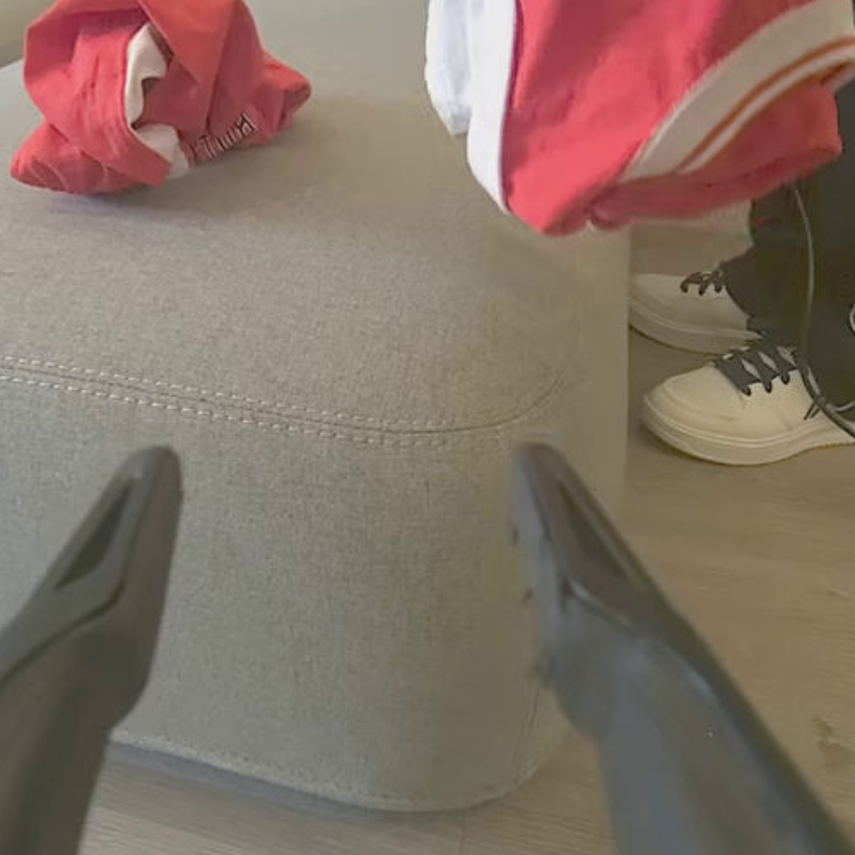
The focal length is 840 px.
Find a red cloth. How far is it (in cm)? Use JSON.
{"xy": [149, 58], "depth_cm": 39.9}
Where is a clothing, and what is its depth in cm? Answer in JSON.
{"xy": [643, 47], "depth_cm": 28.4}
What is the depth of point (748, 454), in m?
0.85
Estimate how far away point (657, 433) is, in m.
0.90
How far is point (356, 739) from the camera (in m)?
0.41
